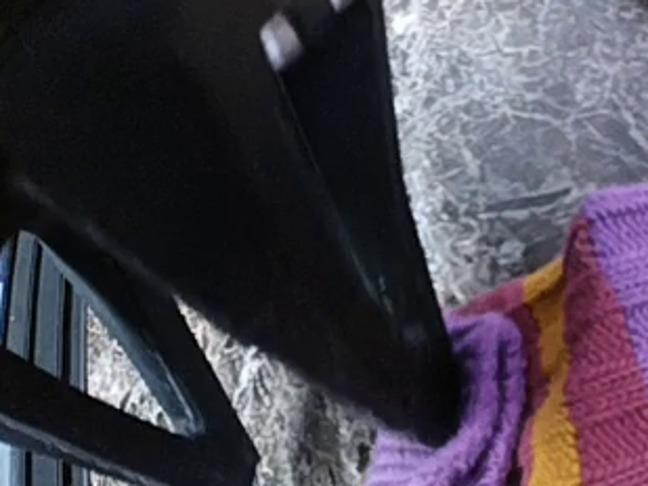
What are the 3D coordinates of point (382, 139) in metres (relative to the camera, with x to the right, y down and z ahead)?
(0.008, -0.014, 0.096)

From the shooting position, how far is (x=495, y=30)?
0.464 feet

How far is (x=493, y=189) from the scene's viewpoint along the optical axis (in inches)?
4.93

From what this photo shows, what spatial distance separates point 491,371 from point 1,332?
10.08 inches

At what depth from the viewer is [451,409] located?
0.10 m

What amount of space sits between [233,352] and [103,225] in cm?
10.8

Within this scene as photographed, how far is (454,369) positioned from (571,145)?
45 mm

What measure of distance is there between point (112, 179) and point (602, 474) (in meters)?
0.07

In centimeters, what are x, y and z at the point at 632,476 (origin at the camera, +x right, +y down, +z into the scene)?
(3.7, 2.8, 7.7)

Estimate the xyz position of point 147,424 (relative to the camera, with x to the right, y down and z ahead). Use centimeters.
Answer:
(-2.9, 2.9, 11.3)

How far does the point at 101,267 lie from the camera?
0.404 feet

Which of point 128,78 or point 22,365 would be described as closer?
point 128,78

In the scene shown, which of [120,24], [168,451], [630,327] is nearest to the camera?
[120,24]

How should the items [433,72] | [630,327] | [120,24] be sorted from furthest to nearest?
[433,72] → [630,327] → [120,24]

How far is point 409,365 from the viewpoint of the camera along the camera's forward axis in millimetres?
90

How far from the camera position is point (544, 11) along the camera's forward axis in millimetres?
134

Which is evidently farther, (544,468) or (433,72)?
(433,72)

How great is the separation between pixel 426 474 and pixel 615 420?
0.03m

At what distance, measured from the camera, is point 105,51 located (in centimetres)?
4.8

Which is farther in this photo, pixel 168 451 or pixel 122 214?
pixel 168 451

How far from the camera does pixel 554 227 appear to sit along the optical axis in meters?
0.11

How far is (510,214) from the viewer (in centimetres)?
12.1

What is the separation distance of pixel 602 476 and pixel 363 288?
0.04m
